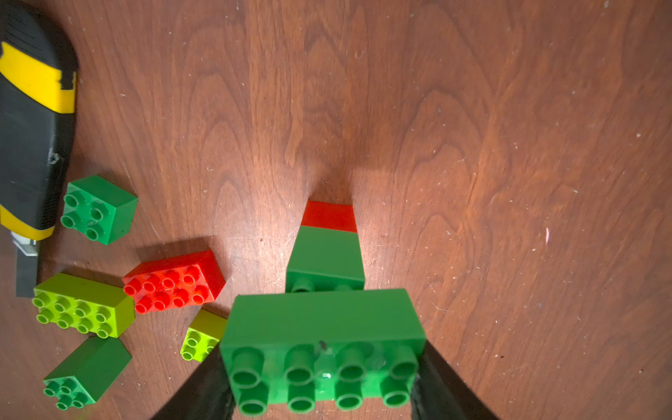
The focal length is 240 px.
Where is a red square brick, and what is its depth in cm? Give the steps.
Pixel: (329, 216)
Opposite edges: (304, 212), (355, 219)
Apparent span = √((355 − 304)² + (219 − 212)²) = 51 px
Physical span ≈ 3.1 cm
Distance from the camera = focal length × physical span ÷ apparent span = 240 × 3.1 ÷ 51 = 14.6 cm
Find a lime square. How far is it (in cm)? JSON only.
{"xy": [202, 335], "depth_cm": 18.8}
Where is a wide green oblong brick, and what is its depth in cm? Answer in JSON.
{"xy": [324, 328], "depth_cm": 7.2}
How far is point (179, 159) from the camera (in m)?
0.159
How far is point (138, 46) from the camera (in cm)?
13.7
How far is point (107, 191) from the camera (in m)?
0.159
